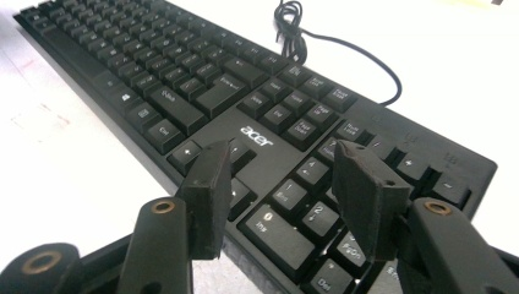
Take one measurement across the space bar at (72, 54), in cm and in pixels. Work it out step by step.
Physical size ≈ 1.8 cm
Endpoints: (67, 61), (80, 46)
Size in the image = √((80 − 67)² + (61 − 46)²) = 20 px
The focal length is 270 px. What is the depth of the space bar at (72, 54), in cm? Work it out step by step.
Distance from the camera = focal length × physical size / size in the image = 270 × 1.8 / 20 = 24.3 cm
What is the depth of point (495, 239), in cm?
13.8
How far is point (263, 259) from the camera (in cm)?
12.0
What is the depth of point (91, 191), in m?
0.16
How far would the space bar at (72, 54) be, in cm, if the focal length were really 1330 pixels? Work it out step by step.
Distance from the camera = focal length × physical size / size in the image = 1330 × 1.8 / 20 = 119.7 cm
